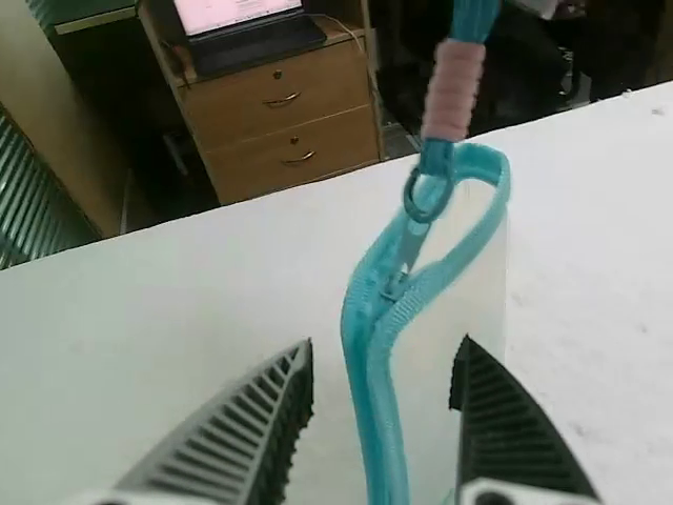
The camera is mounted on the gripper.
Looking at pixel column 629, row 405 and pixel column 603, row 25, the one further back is pixel column 603, row 25.
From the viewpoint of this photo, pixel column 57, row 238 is 101cm away.
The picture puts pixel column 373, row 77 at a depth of 130cm.
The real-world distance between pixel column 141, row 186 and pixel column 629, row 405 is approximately 156cm.
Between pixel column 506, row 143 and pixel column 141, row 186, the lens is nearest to pixel column 506, row 143.
